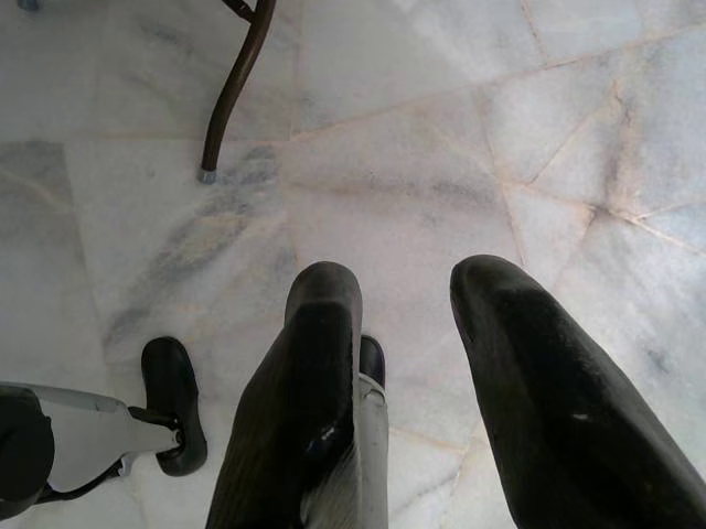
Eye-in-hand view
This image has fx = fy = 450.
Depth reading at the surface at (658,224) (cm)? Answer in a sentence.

The depth is 61.5 cm.

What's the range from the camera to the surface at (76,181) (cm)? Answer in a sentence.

The depth is 66.7 cm.

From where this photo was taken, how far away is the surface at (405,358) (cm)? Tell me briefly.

Approximately 62.0 cm.

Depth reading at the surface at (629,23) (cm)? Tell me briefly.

Roughly 63.7 cm from the viewpoint.

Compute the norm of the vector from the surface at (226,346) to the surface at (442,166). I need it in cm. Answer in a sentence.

I get 40.2 cm.

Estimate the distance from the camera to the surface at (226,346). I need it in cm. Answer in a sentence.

It's roughly 63.8 cm from the lens.

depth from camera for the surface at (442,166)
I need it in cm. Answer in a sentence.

The depth is 63.4 cm.

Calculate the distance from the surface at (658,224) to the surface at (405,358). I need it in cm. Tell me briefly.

About 39.9 cm.

